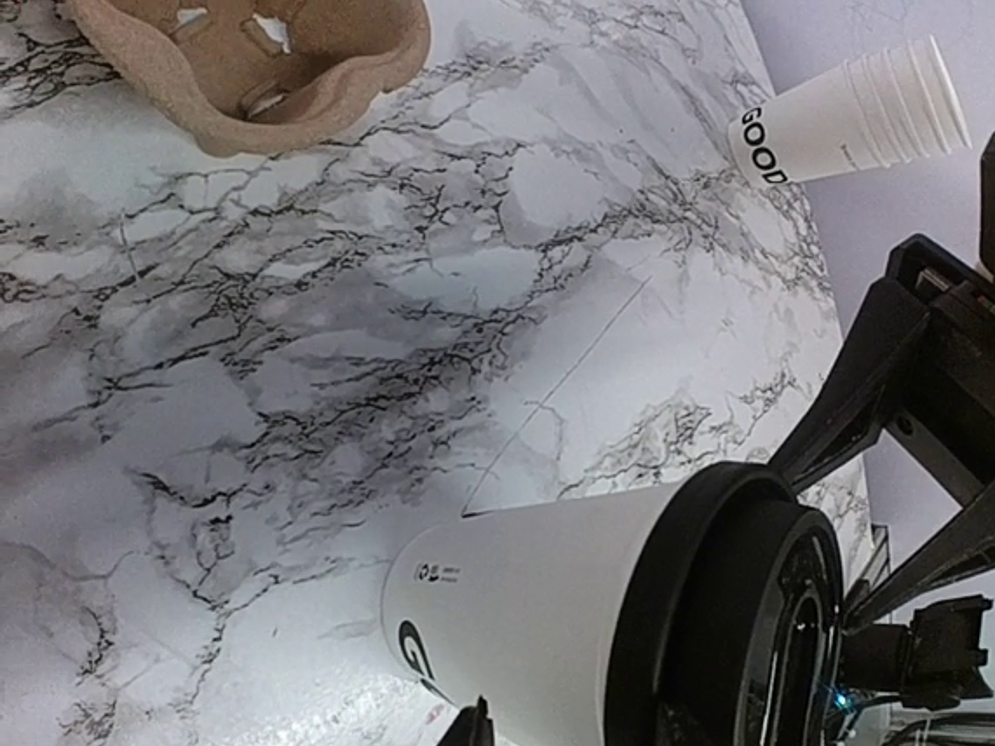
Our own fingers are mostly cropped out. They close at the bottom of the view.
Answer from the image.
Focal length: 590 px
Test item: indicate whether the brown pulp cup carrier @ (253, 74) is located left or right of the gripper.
Left
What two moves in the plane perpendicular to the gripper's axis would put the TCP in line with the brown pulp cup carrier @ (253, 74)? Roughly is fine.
Left: 110 millimetres, up: 132 millimetres
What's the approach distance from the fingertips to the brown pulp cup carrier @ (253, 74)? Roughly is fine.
131 millimetres
